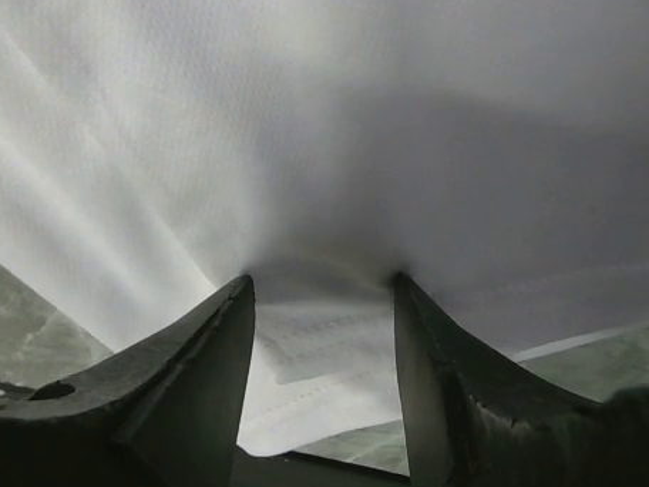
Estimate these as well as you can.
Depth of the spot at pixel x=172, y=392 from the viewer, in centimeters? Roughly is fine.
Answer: The spot at pixel x=172, y=392 sits about 8cm away.
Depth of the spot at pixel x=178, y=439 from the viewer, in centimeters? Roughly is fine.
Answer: The spot at pixel x=178, y=439 sits about 9cm away.
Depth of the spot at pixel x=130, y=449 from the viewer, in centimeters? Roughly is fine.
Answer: The spot at pixel x=130, y=449 sits about 7cm away.
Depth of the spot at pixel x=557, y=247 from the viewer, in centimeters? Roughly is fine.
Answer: The spot at pixel x=557, y=247 sits about 13cm away.
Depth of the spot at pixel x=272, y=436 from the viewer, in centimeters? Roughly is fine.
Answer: The spot at pixel x=272, y=436 sits about 21cm away.
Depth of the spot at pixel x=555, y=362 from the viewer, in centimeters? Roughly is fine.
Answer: The spot at pixel x=555, y=362 sits about 16cm away.
